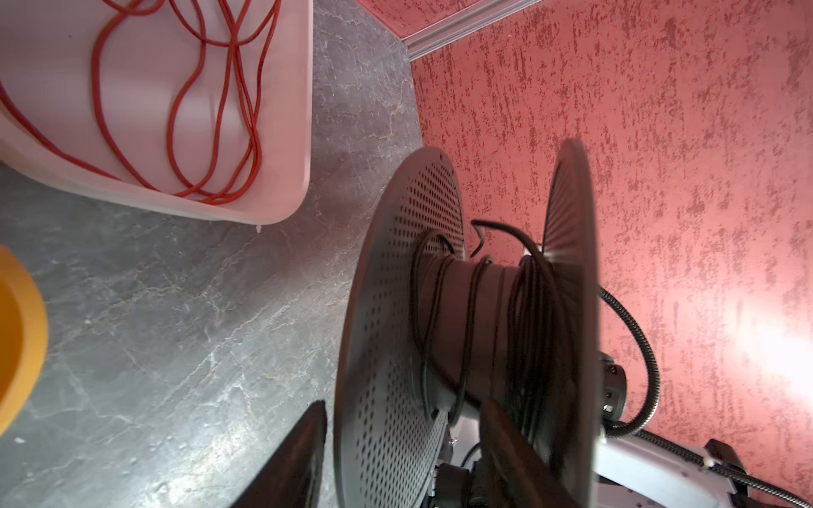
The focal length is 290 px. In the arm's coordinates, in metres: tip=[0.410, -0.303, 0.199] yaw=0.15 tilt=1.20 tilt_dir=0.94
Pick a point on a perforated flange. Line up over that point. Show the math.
Perforated flange: pixel (385, 438)
Where the gripper would land: (365, 412)
Error right in the picture ≈ 0.020 m
Error up in the picture ≈ -0.014 m
Picture right, in the arm's axes = (cos(yaw), sin(yaw)) = (cos(0.15), sin(0.15)) = (0.989, 0.149)
Picture up, in the arm's axes = (-sin(yaw), cos(yaw)) = (-0.149, 0.989)
Move = error right * picture right + error up * picture up = 0.020 * (0.989, 0.149) + (-0.014) * (-0.149, 0.989) = (0.022, -0.011) m
Goal = tip + move = (0.410, -0.303) + (0.022, -0.011) = (0.432, -0.314) m
Length of the move = sqrt(0.022^2 + (-0.011)^2) = 0.025 m
Lined up before moving (within 0.02 m)? 0.025 >= 0.02, so no
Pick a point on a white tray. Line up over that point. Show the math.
White tray: pixel (134, 85)
Where the gripper would land: (365, 412)
Error right in the picture ≈ -0.038 m
Error up in the picture ≈ 0.172 m
Picture right, in the arm's axes = (cos(yaw), sin(yaw)) = (cos(0.15), sin(0.15)) = (0.989, 0.149)
Picture up, in the arm's axes = (-sin(yaw), cos(yaw)) = (-0.149, 0.989)
Move = error right * picture right + error up * picture up = -0.038 * (0.989, 0.149) + 0.172 * (-0.149, 0.989) = (-0.063, 0.164) m
Goal = tip + move = (0.410, -0.303) + (-0.063, 0.164) = (0.347, -0.139) m
Length of the move = sqrt((-0.063)^2 + 0.164^2) = 0.176 m
Lined up before moving (within 0.02 m)? 0.176 >= 0.02, so no
